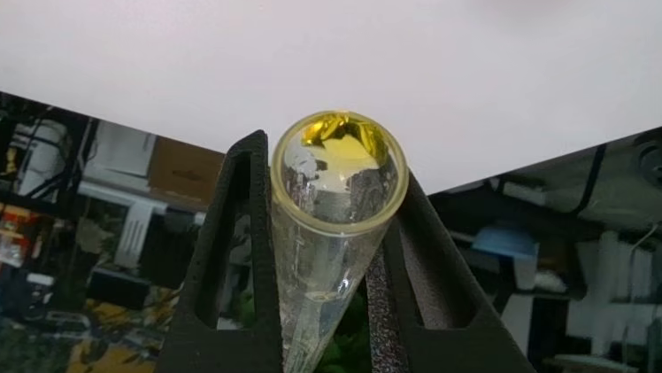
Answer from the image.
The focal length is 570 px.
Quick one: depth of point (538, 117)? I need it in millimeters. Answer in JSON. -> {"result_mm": 311}
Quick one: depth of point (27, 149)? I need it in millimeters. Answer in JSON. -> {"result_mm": 2550}
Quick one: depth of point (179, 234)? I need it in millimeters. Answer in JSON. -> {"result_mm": 2853}
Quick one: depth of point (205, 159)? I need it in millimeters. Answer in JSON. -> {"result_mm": 2477}
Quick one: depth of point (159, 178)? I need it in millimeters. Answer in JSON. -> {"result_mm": 2414}
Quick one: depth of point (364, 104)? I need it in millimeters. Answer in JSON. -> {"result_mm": 341}
